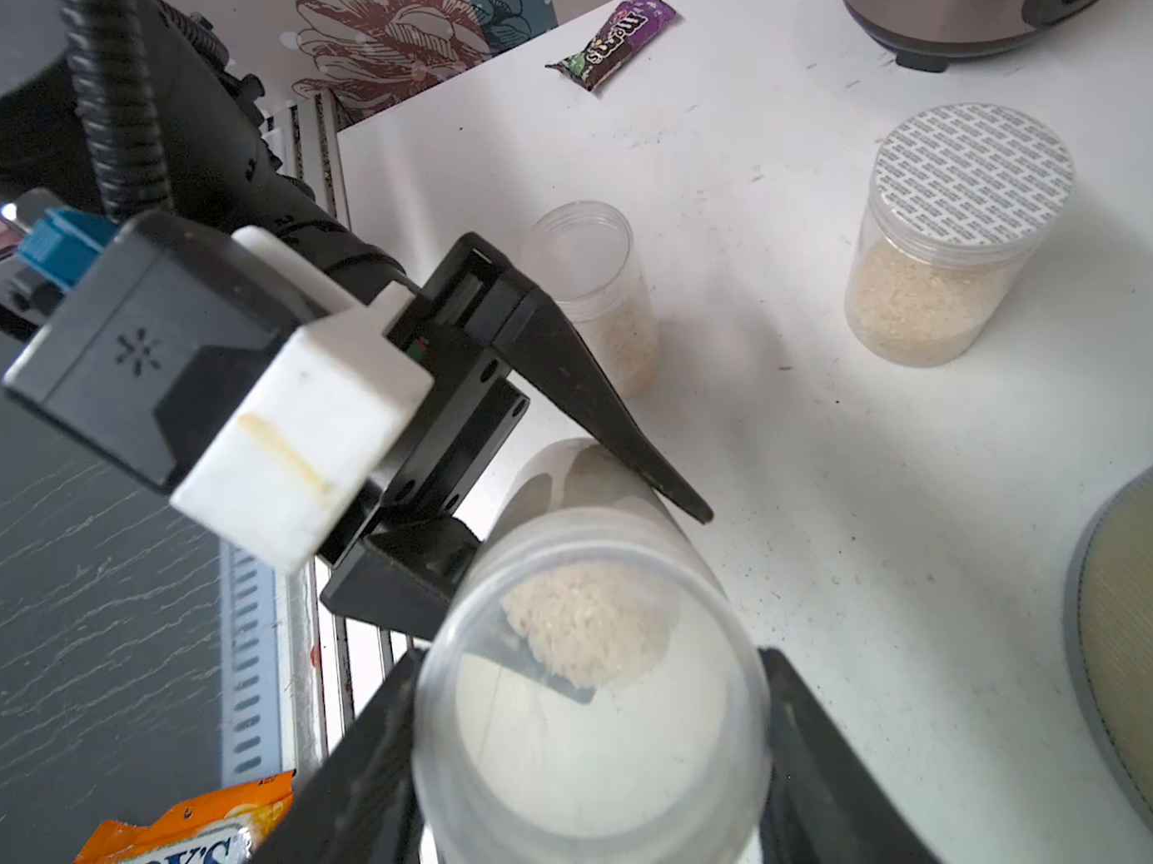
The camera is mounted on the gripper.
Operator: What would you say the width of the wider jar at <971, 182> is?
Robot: 8.2 centimeters.
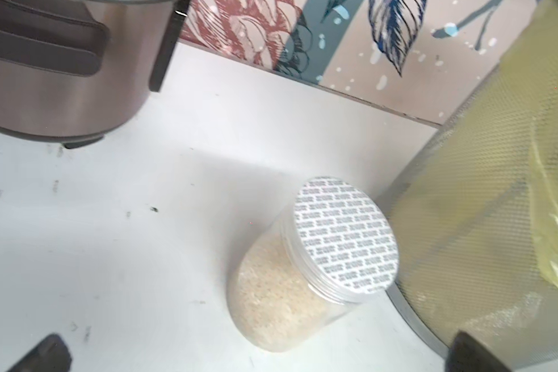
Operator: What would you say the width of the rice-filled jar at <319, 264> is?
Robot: 7.6 centimeters.
